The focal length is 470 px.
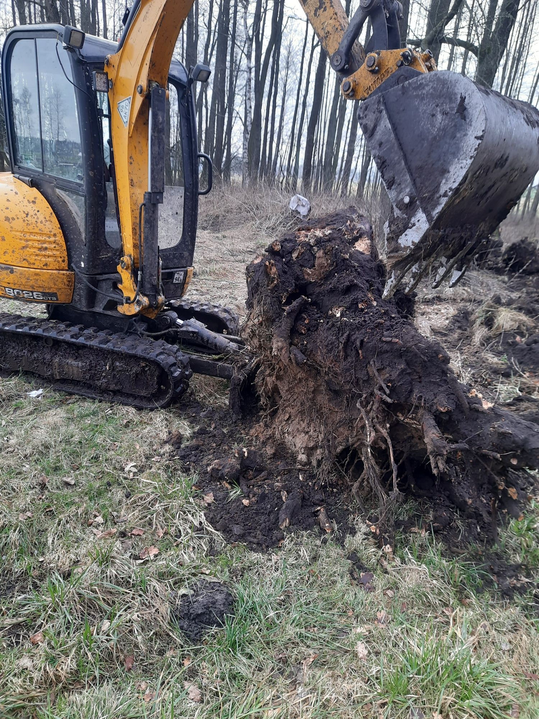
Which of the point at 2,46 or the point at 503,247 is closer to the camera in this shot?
the point at 2,46

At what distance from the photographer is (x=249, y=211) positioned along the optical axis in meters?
14.5

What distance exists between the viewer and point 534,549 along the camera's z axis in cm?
281

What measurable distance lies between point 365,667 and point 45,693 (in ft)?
4.75

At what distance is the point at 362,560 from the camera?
278 centimetres

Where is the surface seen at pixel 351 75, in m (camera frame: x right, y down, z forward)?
(0.50, -1.72, 2.82)

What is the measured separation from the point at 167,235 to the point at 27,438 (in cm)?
239

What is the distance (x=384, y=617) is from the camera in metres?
2.44

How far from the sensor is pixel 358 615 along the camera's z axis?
97.1 inches

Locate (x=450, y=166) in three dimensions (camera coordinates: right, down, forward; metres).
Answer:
(0.92, -0.98, 2.37)

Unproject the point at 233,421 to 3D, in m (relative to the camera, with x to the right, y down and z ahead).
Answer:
(-0.31, 0.55, 4.09)

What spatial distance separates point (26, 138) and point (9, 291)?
148 centimetres

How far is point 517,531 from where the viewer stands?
9.59 feet

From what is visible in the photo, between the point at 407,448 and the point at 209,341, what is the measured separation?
99.6 inches

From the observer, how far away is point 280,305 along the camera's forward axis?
350 centimetres

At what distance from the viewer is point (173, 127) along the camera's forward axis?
334 inches

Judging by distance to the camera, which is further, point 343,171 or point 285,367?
point 343,171

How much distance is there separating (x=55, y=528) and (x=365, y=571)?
6.20ft

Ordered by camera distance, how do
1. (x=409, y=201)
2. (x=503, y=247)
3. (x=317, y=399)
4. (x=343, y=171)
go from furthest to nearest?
(x=343, y=171)
(x=503, y=247)
(x=317, y=399)
(x=409, y=201)

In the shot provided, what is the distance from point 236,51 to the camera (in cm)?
2245

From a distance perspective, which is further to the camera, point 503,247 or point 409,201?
point 503,247

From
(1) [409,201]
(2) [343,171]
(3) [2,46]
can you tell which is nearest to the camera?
(1) [409,201]

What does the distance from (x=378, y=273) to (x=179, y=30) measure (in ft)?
8.41
